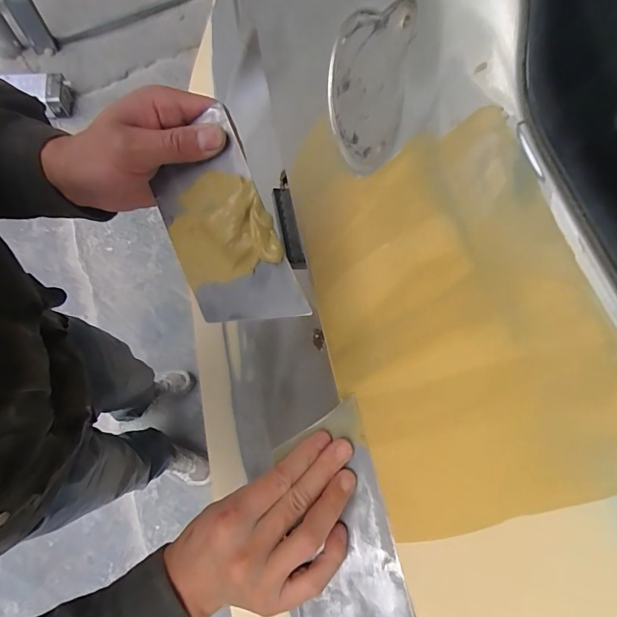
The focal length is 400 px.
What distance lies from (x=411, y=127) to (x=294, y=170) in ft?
0.598

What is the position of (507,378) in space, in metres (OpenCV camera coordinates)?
(0.092, 0.032, 0.184)

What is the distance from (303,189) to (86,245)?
5.013ft

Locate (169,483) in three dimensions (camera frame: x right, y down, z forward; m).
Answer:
(-0.447, 0.562, 1.275)

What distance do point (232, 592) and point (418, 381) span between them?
0.624 ft

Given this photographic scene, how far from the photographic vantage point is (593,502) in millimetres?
154

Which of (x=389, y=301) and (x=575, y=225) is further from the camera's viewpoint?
(x=389, y=301)

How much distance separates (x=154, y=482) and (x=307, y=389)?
105.1 centimetres

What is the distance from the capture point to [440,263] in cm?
21.6

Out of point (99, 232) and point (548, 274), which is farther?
point (99, 232)

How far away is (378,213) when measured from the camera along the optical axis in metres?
0.258

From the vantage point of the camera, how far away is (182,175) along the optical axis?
265 millimetres

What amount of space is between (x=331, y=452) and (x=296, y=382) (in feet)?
0.659

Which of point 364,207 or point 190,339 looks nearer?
point 364,207

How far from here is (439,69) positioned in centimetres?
21.6

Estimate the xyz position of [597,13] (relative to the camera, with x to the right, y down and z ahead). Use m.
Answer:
(0.113, -0.115, 0.155)

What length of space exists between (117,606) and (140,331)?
4.309 feet

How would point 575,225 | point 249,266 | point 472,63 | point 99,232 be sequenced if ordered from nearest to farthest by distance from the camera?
point 575,225, point 472,63, point 249,266, point 99,232

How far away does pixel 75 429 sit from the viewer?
0.487m

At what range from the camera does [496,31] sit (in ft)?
0.623

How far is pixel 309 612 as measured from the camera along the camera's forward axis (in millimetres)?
265

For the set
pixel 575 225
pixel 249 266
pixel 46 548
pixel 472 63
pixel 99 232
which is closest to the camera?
pixel 575 225

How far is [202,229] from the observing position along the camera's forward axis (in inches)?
10.08
